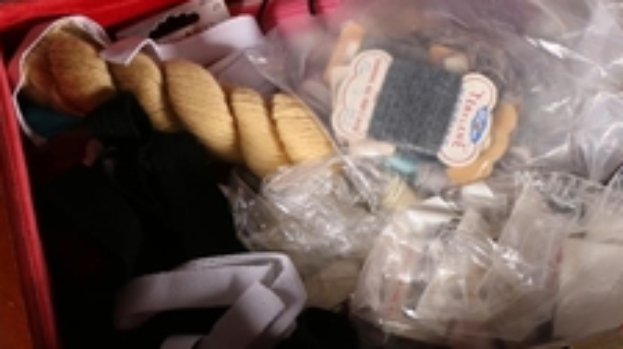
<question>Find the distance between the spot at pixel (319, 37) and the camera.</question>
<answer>Around 29.5 in.</answer>
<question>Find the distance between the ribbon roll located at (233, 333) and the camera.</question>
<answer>Around 26.8 in.</answer>
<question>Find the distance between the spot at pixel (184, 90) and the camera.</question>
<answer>Around 28.4 in.</answer>
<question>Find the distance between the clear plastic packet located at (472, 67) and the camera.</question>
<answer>Around 28.3 in.</answer>
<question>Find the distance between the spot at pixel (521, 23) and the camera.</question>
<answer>Around 29.2 in.</answer>
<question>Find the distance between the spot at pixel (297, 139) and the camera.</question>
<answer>Around 28.4 in.</answer>
